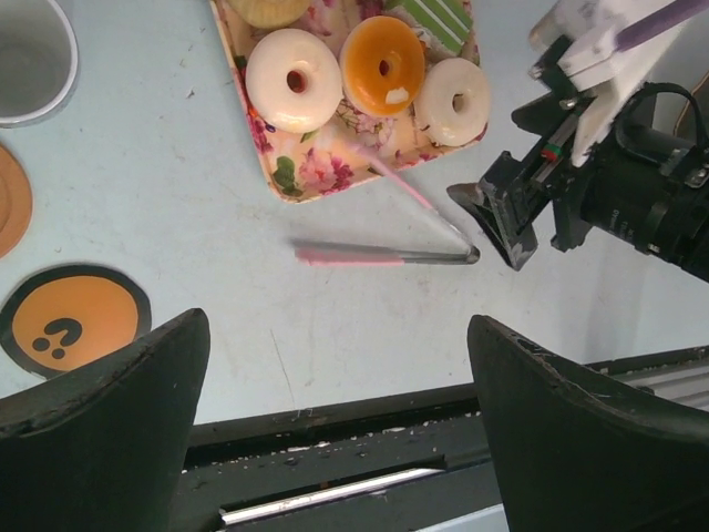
1. Could you estimate how far the surface at [558, 276] is from the camera, in m? Reply in plain English.
The surface at [558, 276] appears at a camera distance of 0.530 meters.
2. How far from the camera would you say the surface at [45, 112] is, in m? Reply in plain English.
Relative to the camera, the surface at [45, 112] sits at a depth of 0.218 meters.
3. How far is the surface at [626, 172] from me, looking through this camera, in m? Reply in plain English.
Along the camera's viewing axis, the surface at [626, 172] is 0.241 meters out.
4. If I'm looking through this camera, how far away is the surface at [458, 308], in m? Reply in plain English.
The distance from the camera to the surface at [458, 308] is 0.471 meters.
5. the surface at [140, 476] vs the surface at [48, 340], which is further away
Reply in plain English.
Given the surface at [140, 476] and the surface at [48, 340], the farther one from the lens is the surface at [48, 340].
6. Give the depth of the surface at [123, 118] relative to the camera. Report lengths in m. Reply in plain English.
Seen from the camera, the surface at [123, 118] lies at a depth of 0.310 meters.
